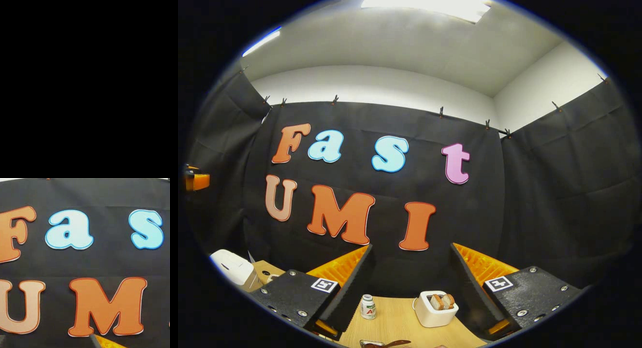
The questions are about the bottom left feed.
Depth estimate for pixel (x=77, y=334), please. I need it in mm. 723mm.
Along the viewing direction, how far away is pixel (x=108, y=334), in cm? 71.6cm.
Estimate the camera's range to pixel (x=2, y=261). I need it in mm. 818mm.
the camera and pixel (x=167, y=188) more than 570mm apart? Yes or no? Yes.
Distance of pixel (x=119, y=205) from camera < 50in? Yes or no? Yes.
